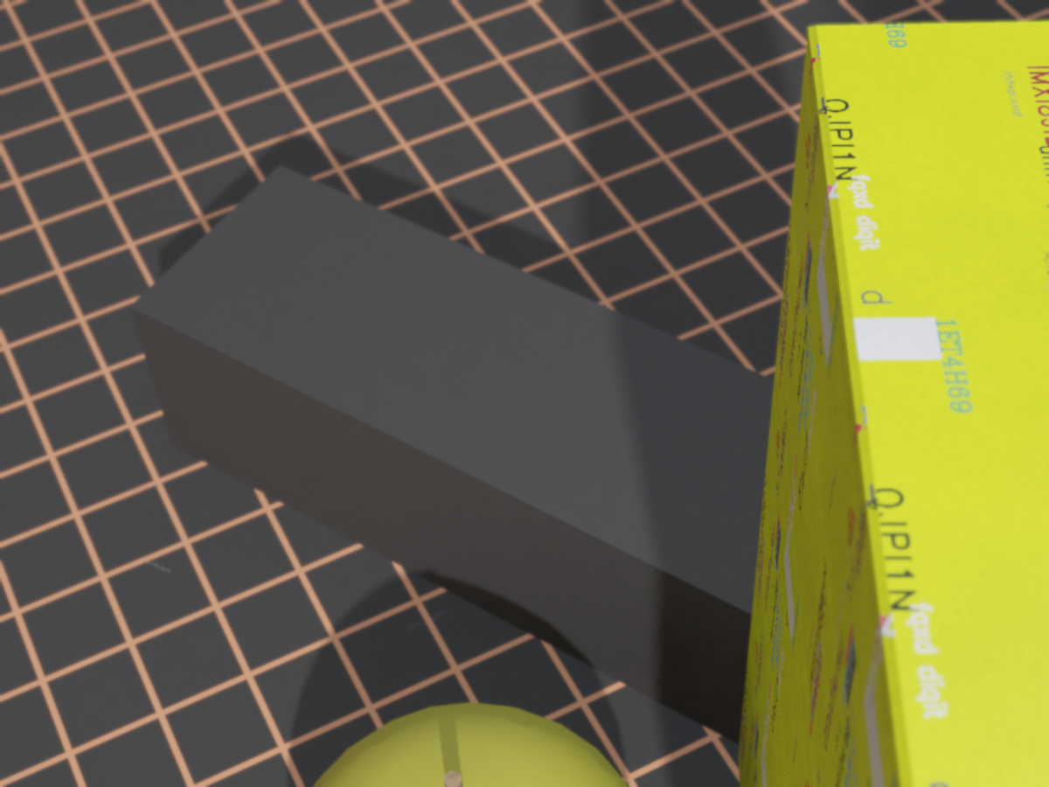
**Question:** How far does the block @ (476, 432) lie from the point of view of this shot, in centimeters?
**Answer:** It's roughly 31.7 centimeters from the lens.

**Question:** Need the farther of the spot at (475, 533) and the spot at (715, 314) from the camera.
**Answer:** The spot at (715, 314) sits farther back.

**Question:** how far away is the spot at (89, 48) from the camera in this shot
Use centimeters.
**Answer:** Close to 46.5 centimeters.

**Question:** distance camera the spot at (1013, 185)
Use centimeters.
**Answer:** Roughly 17.6 centimeters from the viewpoint.

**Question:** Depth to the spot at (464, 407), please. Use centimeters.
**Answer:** 32.1 centimeters, roughly.

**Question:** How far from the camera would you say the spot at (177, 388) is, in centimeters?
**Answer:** Close to 35.5 centimeters.

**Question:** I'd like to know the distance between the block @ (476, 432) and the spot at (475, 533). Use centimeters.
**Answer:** Best guess: 2.0 centimeters.

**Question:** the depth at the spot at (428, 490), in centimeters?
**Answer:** Approximately 32.3 centimeters.

